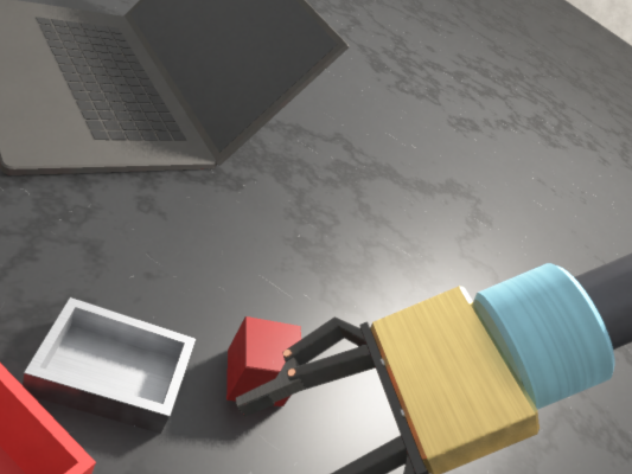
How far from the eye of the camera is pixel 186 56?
2.548 feet

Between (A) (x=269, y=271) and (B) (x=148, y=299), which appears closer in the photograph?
(B) (x=148, y=299)

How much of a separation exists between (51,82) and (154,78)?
0.140m

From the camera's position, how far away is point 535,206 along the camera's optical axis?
3.329 ft

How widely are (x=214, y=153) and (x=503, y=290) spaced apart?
0.480 meters

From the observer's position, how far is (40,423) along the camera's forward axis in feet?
1.112

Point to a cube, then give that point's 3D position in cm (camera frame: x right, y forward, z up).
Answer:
(257, 354), at (-4.8, 46.5, -9.7)

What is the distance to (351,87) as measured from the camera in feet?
3.477

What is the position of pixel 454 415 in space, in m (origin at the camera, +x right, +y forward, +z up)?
(0.072, 0.287, -0.092)

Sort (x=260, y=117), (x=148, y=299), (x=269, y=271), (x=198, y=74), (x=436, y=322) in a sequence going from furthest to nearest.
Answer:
(x=198, y=74) → (x=260, y=117) → (x=269, y=271) → (x=148, y=299) → (x=436, y=322)

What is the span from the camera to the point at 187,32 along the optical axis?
0.790 meters

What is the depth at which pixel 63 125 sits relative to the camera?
631 mm

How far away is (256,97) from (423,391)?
49.0 cm

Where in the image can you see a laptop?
[145, 68]

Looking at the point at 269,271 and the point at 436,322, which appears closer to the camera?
the point at 436,322

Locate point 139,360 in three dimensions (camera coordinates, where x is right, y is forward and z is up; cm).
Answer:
(-14.7, 47.4, -10.3)

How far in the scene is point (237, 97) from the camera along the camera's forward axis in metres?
0.711

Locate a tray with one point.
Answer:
(109,364)

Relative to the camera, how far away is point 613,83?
211.6cm

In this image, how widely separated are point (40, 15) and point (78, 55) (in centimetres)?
9.6
